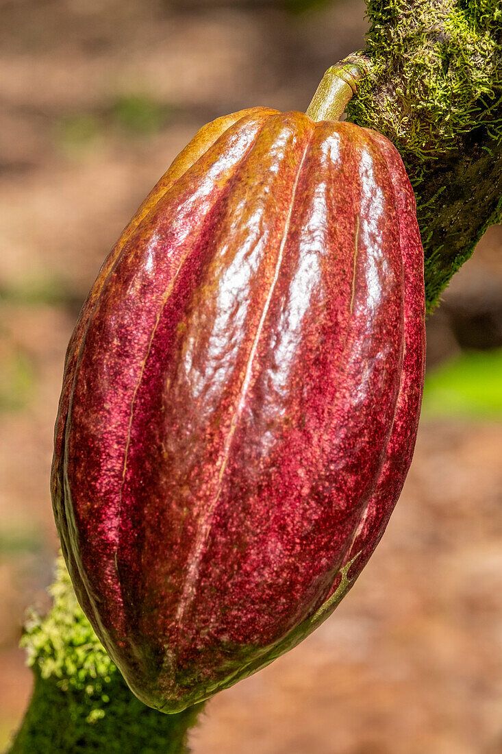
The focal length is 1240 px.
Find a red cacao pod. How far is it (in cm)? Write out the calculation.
Location: (242, 402)
Opposite edges: (160, 705), (314, 126)
Size in the image = sqrt((314 - 160)**2 + (705 - 126)**2) = 599 px
Real size ~ 17.0 cm
Distance = focal length * real size / size in the image = 1240 * 17.0 / 599 = 35.2 cm
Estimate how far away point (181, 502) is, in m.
0.343
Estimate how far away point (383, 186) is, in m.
0.365
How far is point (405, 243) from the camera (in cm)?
36.8
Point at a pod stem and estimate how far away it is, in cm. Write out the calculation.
Location: (336, 89)
Opposite edges: (315, 120), (359, 57)
Size in the image = sqrt((359 - 315)**2 + (120 - 57)**2) = 77 px
Real size ~ 2.4 cm
Distance = focal length * real size / size in the image = 1240 * 2.4 / 77 = 38.6 cm
